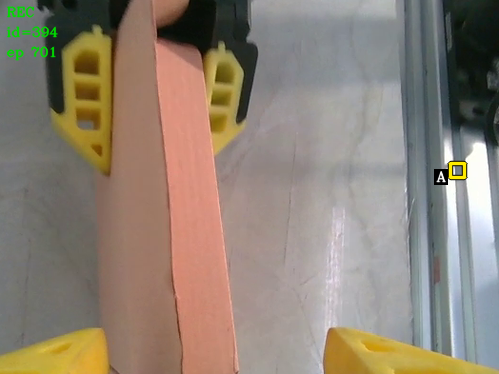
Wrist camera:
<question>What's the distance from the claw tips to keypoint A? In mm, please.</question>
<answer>Keypoint A is 297 mm away.</answer>
